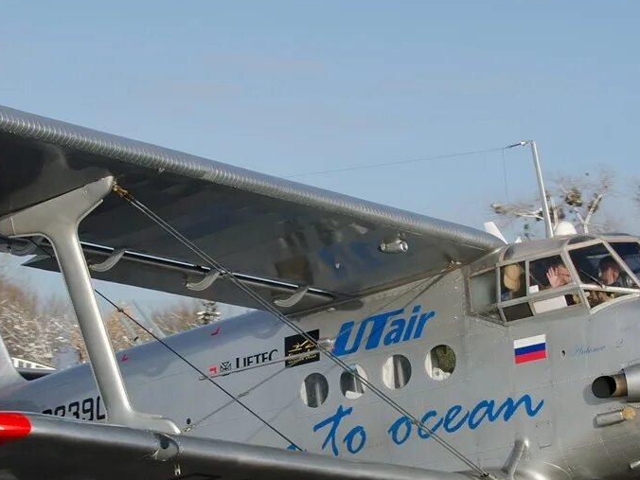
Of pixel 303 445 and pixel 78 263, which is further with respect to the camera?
pixel 303 445

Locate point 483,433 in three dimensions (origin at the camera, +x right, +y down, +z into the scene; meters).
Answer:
(1.21, 1.44, 9.71)

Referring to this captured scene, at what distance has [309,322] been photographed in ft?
36.7

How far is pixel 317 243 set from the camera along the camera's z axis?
33.5ft

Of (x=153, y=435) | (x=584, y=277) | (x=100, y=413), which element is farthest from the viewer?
(x=100, y=413)

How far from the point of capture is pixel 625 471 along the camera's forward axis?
9301mm

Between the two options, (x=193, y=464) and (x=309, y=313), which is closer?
(x=193, y=464)

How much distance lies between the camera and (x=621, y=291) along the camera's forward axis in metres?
9.41

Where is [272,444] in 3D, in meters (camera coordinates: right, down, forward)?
(-0.40, 1.70, 10.80)

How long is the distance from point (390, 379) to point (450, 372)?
1.79 feet

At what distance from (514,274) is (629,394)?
137 centimetres

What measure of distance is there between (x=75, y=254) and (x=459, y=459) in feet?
10.6

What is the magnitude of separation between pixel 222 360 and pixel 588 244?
3424 mm

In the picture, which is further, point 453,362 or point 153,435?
point 453,362

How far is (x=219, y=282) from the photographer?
1114 centimetres

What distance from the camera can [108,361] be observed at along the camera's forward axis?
29.0 ft

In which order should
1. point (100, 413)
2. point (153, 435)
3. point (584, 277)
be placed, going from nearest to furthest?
1. point (153, 435)
2. point (584, 277)
3. point (100, 413)

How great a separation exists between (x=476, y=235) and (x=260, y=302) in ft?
6.21

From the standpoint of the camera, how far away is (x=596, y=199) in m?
48.3

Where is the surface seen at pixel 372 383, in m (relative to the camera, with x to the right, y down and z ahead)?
(0.42, 1.15, 10.41)

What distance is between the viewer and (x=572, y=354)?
31.0 ft

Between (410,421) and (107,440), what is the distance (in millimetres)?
3048

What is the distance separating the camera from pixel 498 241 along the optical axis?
33.6 feet
